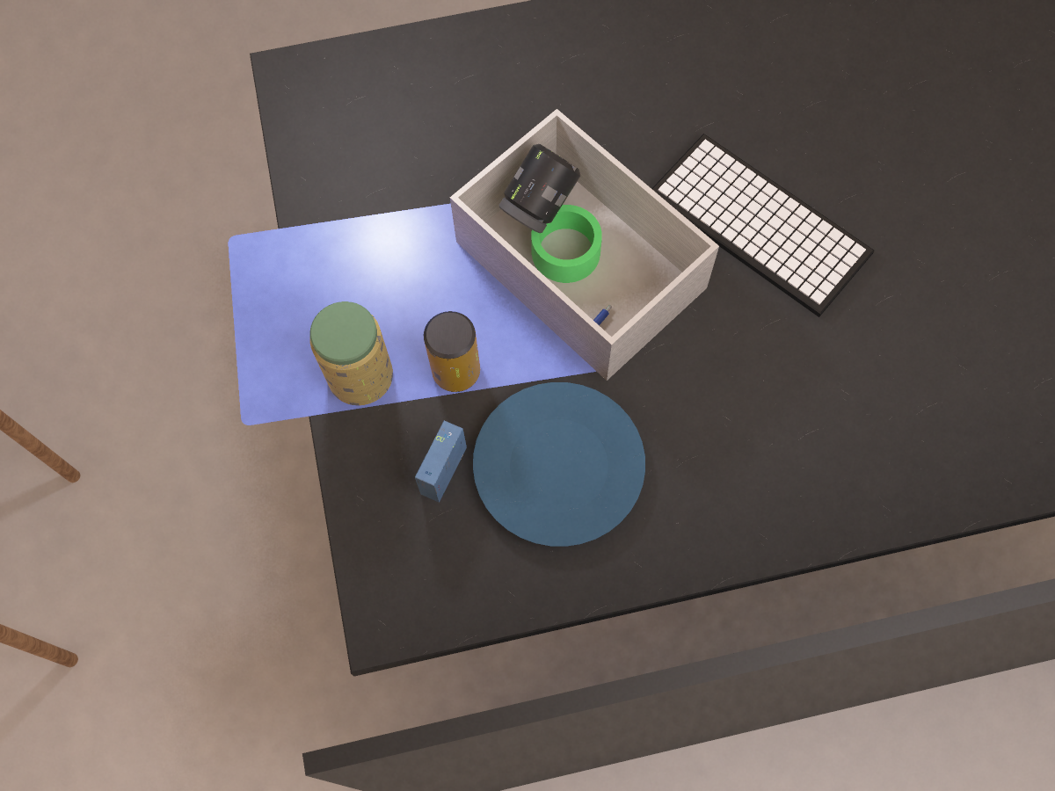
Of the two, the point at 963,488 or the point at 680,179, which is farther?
the point at 680,179

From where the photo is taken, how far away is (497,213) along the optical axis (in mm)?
1624

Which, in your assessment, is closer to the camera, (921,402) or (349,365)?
(349,365)

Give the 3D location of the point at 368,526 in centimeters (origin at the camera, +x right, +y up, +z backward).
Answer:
(-20.5, -16.9, -146.0)

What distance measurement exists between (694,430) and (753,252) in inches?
10.80

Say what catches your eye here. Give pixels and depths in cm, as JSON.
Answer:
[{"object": "jar", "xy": [539, 188], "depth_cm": 148.5}, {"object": "plate", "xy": [559, 464], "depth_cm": 148.3}]

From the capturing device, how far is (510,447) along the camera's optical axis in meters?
1.491

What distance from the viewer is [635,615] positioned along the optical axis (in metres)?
2.228

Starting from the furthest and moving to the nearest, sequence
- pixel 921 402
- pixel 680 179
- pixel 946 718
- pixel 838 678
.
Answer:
pixel 946 718 > pixel 680 179 > pixel 921 402 > pixel 838 678

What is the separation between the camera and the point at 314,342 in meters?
1.392

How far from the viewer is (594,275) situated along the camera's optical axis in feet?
5.199

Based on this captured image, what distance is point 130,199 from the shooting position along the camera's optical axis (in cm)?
259.2

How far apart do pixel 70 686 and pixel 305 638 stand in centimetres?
46.0

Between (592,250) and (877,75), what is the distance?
549 mm

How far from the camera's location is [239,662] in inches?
86.82

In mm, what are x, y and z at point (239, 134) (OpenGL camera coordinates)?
(-677, 613, -2653)

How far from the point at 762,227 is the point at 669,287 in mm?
236

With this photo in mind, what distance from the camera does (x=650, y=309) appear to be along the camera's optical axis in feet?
4.710
